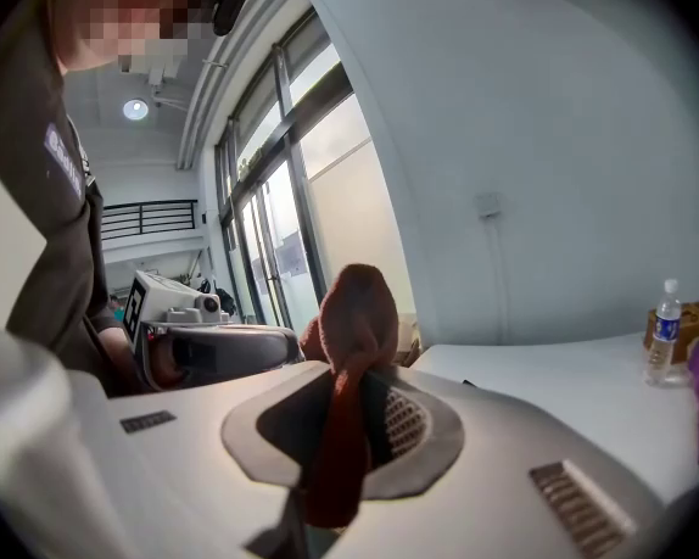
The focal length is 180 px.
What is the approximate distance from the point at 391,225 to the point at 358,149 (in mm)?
616

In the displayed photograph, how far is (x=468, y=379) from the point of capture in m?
0.46

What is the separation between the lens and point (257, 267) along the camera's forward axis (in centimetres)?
236.9

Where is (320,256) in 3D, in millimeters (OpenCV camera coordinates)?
(-245, -198, 1548)

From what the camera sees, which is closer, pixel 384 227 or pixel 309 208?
pixel 384 227

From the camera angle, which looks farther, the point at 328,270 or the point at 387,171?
the point at 328,270

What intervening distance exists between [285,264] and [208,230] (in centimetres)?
252.8

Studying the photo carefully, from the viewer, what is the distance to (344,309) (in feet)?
0.36

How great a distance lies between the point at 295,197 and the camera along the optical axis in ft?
5.05

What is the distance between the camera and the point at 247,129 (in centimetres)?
220.9

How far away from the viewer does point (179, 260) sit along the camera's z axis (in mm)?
3585

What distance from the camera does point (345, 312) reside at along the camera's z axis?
0.356ft

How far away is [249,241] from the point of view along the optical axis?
2453 millimetres

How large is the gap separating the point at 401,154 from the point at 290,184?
1233 mm

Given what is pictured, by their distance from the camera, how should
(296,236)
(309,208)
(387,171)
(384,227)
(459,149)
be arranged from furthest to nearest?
(296,236), (309,208), (384,227), (387,171), (459,149)

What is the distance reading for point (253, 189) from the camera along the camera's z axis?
2.07 metres

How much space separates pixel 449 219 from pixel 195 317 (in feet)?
2.51

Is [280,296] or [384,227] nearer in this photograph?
[384,227]

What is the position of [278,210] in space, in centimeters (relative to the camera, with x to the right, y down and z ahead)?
(-76.6, -74.8, 181.8)

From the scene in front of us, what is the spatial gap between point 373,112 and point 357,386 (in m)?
1.05

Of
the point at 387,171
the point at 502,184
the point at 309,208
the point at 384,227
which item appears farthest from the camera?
the point at 309,208

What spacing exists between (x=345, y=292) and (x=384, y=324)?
31mm

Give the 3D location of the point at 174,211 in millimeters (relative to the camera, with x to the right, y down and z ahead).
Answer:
(-4361, -1678, 3317)
